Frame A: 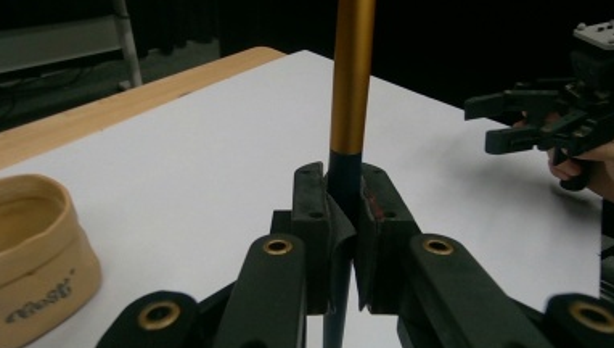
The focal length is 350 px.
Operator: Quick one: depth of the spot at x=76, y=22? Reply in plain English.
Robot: It's about 1447 mm away.
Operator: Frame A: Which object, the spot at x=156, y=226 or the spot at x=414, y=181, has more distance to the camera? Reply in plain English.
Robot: Probably the spot at x=414, y=181.
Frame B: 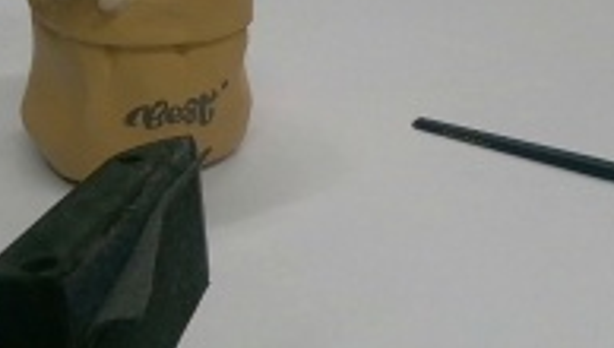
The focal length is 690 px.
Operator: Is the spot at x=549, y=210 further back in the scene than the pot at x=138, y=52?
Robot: Yes
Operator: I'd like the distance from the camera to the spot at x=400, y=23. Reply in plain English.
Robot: Somewhere near 431 mm.
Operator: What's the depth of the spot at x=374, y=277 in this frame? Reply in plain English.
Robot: Depth: 246 mm.
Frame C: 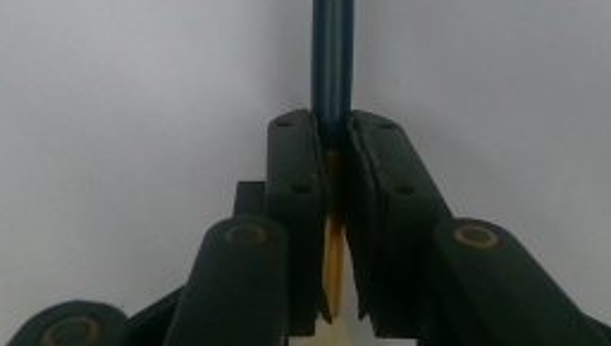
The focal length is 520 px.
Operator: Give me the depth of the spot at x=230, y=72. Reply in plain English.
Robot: 117 mm.
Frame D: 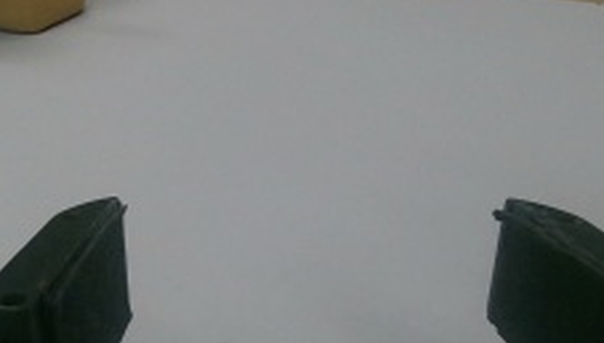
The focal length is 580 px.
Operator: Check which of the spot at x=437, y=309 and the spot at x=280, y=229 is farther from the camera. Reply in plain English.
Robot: It's the spot at x=280, y=229.
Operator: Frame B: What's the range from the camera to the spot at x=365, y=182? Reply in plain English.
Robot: Close to 291 mm.
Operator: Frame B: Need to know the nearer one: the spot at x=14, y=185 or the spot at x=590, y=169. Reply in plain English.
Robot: The spot at x=14, y=185 is closer to the camera.
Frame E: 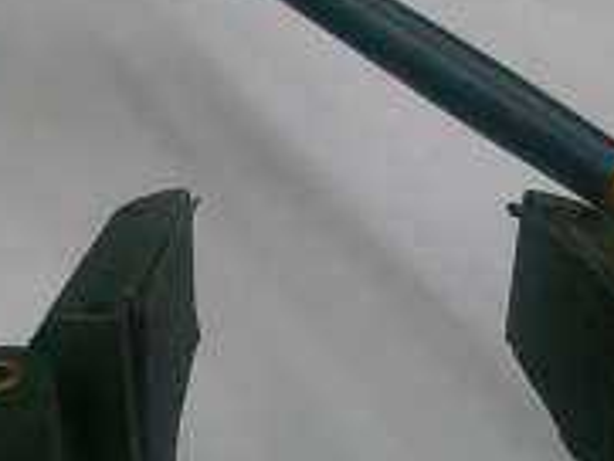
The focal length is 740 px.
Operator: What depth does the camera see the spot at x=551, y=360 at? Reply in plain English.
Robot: Somewhere near 93 mm.
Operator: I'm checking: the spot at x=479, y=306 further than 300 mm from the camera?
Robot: No
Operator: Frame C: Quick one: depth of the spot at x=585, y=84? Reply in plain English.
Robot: It's roughly 120 mm from the lens.
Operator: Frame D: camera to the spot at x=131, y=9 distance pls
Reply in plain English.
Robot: 409 mm, roughly.
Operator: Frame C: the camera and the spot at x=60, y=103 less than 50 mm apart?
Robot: No
